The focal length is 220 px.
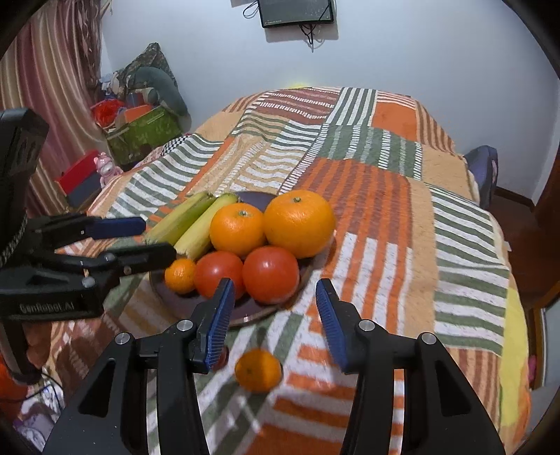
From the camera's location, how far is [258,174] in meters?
0.346

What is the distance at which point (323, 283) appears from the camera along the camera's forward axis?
0.112 meters

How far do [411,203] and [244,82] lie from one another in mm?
1330

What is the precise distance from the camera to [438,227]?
216 millimetres

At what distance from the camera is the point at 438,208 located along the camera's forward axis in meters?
0.234

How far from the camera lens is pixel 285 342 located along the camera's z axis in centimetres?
15.9

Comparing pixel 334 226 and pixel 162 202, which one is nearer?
pixel 334 226

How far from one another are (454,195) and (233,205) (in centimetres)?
35.6

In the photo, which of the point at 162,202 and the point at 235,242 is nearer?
the point at 235,242

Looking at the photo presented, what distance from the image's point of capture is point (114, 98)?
1.099 meters

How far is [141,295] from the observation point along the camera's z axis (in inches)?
8.06

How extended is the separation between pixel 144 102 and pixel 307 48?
1.150 metres

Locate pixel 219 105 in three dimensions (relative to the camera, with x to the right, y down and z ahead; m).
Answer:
(-0.383, -0.893, 1.305)

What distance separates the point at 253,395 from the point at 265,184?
10.79 inches

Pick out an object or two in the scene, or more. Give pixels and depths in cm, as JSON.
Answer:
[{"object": "loose mandarin", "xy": [258, 370], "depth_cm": 12.9}, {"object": "green box", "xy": [144, 137], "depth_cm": 117.9}, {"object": "plate", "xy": [245, 311], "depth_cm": 17.7}]

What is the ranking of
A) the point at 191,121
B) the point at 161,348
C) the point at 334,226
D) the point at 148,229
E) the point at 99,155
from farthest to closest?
the point at 191,121 → the point at 99,155 → the point at 148,229 → the point at 334,226 → the point at 161,348

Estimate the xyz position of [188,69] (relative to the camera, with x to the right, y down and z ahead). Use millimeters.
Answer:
(-595, -1141, 1112)

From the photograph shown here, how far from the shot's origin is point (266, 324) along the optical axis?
6.82 inches
